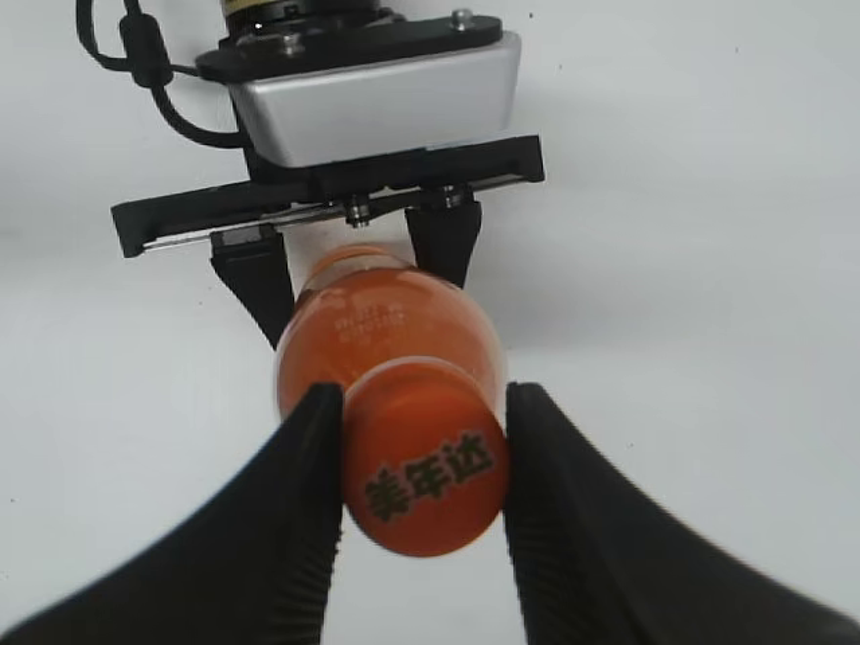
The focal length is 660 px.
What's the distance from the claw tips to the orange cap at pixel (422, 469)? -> 1.4 centimetres
